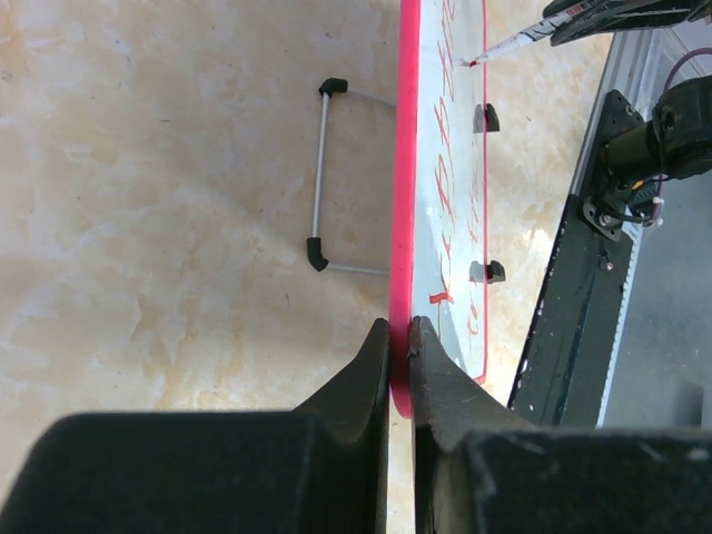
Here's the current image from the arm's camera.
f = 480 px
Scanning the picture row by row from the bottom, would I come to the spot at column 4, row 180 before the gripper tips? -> no
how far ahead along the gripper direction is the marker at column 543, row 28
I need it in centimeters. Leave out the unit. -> 22.7
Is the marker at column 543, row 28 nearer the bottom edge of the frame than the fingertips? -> no
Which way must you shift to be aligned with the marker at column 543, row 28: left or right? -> right
